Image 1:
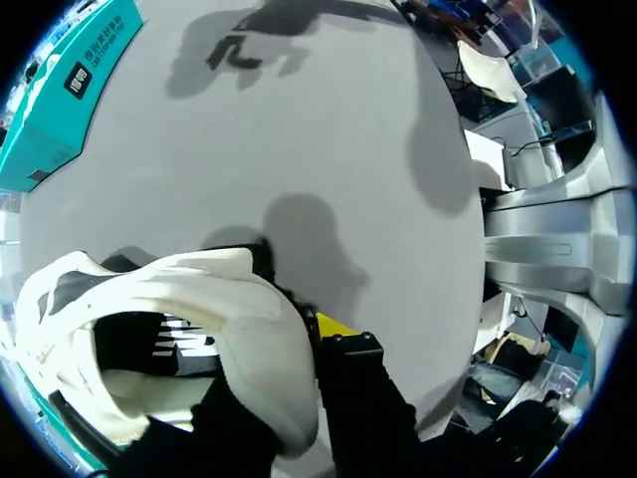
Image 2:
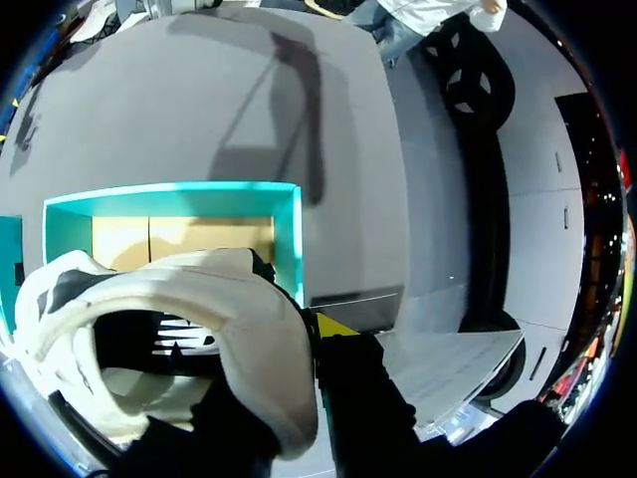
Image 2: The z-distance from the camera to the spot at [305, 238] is 35.6 cm.
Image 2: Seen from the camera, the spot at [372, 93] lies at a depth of 40.7 cm.
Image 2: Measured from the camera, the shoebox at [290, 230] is 22.2 cm away.
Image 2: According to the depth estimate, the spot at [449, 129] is 161.9 cm from the camera.
